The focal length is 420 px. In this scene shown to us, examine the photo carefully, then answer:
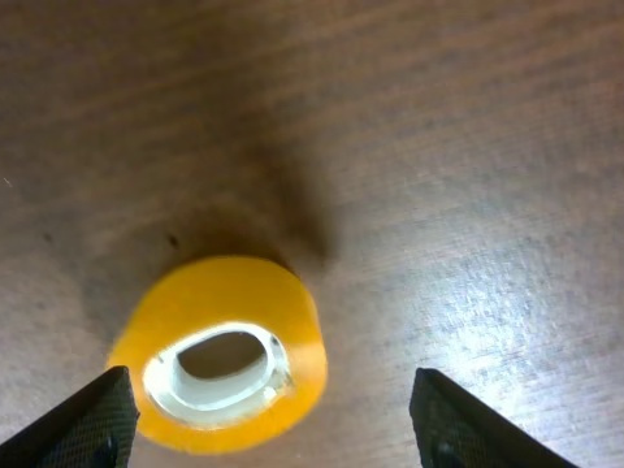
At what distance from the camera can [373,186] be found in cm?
11.4

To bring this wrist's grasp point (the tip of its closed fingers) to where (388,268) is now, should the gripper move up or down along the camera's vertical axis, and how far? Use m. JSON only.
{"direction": "up", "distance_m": 0.025}

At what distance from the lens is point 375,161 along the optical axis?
0.112 metres

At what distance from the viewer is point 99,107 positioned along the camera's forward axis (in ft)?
0.327

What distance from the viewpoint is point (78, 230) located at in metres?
0.110

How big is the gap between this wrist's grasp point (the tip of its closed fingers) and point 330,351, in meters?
0.039

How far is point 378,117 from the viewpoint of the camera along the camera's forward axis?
0.108 meters

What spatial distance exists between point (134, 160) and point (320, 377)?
2.90 inches

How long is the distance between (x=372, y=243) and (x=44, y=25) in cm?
9.8

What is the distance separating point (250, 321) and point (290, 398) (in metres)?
0.026

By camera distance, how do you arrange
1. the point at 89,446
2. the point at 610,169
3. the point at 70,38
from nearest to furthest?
the point at 89,446 → the point at 70,38 → the point at 610,169

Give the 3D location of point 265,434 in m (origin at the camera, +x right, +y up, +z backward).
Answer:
(-0.013, -0.055, -0.116)

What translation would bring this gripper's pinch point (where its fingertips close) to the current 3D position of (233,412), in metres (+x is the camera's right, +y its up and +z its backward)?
(-0.013, -0.015, -0.020)

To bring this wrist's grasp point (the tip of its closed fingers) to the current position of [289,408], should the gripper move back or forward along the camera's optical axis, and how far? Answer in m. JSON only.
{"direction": "forward", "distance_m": 0.018}

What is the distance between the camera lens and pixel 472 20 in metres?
0.102

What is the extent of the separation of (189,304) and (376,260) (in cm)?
5.3

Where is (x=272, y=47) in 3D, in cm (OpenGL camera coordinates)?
(-1.0, 4.4, -9.9)

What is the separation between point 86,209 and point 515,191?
0.380 ft

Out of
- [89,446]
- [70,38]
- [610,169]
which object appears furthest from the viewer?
[610,169]

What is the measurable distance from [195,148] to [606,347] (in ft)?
0.457

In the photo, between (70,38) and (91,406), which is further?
(70,38)

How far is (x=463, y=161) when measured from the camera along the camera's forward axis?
0.114m

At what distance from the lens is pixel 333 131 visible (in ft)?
0.354

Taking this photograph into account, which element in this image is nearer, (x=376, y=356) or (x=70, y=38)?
(x=70, y=38)

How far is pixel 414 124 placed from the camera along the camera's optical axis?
109mm

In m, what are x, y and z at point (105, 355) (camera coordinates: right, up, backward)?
(-0.063, -0.037, -0.124)

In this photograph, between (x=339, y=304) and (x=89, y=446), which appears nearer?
(x=89, y=446)
